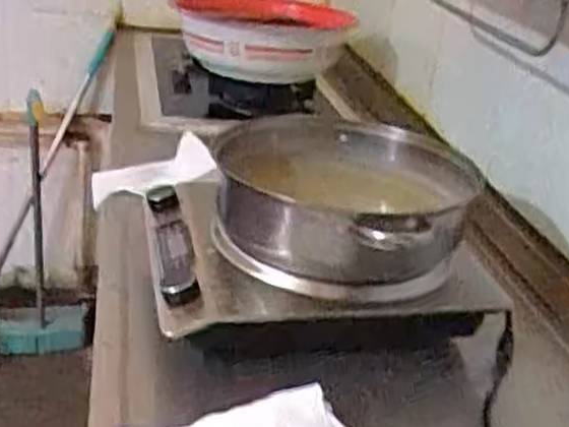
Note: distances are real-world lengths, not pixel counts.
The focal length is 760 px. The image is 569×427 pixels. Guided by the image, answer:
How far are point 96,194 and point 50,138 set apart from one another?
107.2cm

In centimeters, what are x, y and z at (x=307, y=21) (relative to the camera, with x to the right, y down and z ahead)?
(4.7, -39.4, 156.3)

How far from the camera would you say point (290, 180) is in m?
1.036

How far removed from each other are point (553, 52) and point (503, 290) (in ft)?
0.906

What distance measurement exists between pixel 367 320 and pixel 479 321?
0.129 meters

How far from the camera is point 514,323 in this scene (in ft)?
2.772

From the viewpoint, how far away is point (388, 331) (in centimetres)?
83.0

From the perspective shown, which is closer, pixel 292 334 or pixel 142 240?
pixel 292 334

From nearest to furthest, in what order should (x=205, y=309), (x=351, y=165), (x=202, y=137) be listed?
(x=205, y=309) < (x=351, y=165) < (x=202, y=137)

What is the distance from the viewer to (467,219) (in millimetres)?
841

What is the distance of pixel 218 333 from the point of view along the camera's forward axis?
31.40 inches

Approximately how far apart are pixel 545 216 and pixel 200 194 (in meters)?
0.458

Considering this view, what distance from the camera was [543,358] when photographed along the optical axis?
2.713 feet

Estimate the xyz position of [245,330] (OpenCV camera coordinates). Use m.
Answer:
(-0.041, 0.123, 0.801)

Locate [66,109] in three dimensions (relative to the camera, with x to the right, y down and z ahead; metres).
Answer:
(-0.590, -0.282, 2.081)

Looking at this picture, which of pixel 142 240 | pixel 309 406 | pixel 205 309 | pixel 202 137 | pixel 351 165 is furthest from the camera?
pixel 202 137

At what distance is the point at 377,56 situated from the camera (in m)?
1.731

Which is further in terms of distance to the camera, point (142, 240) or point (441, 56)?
point (441, 56)

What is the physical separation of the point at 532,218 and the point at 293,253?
0.370m

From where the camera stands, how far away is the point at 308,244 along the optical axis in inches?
31.61

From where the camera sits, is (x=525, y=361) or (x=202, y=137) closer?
(x=525, y=361)

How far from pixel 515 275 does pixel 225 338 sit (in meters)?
0.333

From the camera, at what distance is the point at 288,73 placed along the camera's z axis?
153.6 cm
